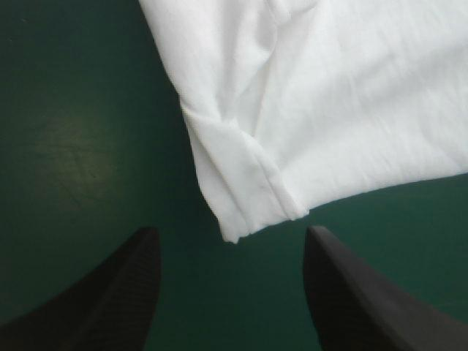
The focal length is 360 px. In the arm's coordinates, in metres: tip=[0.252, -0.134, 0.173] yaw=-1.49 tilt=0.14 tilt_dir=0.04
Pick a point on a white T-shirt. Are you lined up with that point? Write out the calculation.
White T-shirt: pixel (317, 102)
Spot straight below the gripper: (232, 189)
Error right in the image ≈ 0.048 m
Error up in the image ≈ 0.041 m
Image right, in the arm's axes = (cos(yaw), sin(yaw)) = (cos(-1.49), sin(-1.49)) = (0.081, -0.997)
Image up, in the arm's axes = (-sin(yaw), cos(yaw)) = (0.997, 0.081)
Move = error right · image right + error up · image up = 0.048 · (0.081, -0.997) + 0.041 · (0.997, 0.081) = (0.045, -0.045) m
Target = tip + move = (0.252, -0.134) + (0.045, -0.045) = (0.297, -0.179) m
Distance to move = √(0.045² + (-0.045)²) = 0.064 m
Lined up (within 0.02 m)? 0.064 ≥ 0.02, so no
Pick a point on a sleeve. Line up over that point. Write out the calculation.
Sleeve: pixel (215, 44)
Spot straight below the gripper: (232, 189)
Error right in the image ≈ -0.006 m
Error up in the image ≈ 0.073 m
Image right, in the arm's axes = (cos(yaw), sin(yaw)) = (cos(-1.49), sin(-1.49)) = (0.081, -0.997)
Image up, in the arm's axes = (-sin(yaw), cos(yaw)) = (0.997, 0.081)
Move = error right · image right + error up · image up = -0.006 · (0.081, -0.997) + 0.073 · (0.997, 0.081) = (0.072, 0.012) m
Target = tip + move = (0.252, -0.134) + (0.072, 0.012) = (0.324, -0.122) m
Distance to move = √(0.072² + 0.012²) = 0.073 m
Lined up to begin with (within 0.02 m)? 0.073 ≥ 0.02, so no
